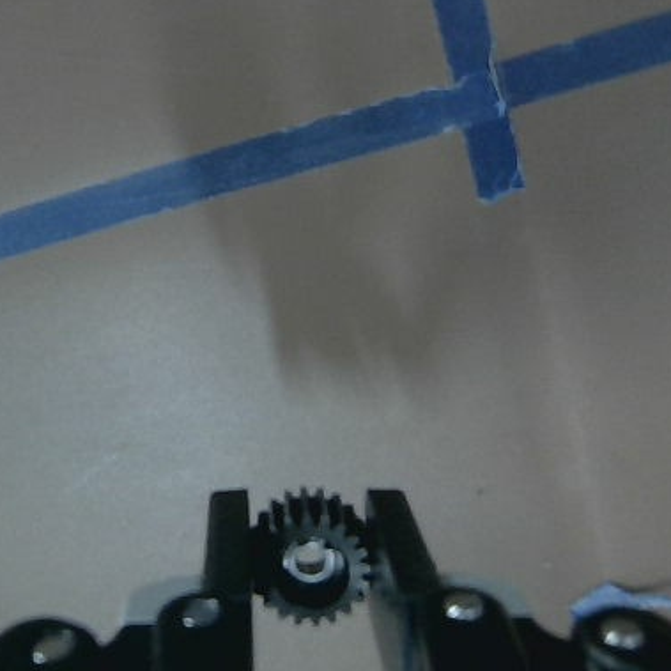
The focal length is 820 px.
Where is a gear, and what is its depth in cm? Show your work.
Pixel: (310, 556)
Endpoints: (313, 493), (313, 624)
Size in pixels = 624 - 493 = 131 px
Actual size: about 2.4 cm
Distance = focal length * actual size / size in pixels = 820 * 2.4 / 131 = 15.0 cm
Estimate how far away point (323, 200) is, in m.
0.179
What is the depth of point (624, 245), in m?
0.177
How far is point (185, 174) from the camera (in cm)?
17.9
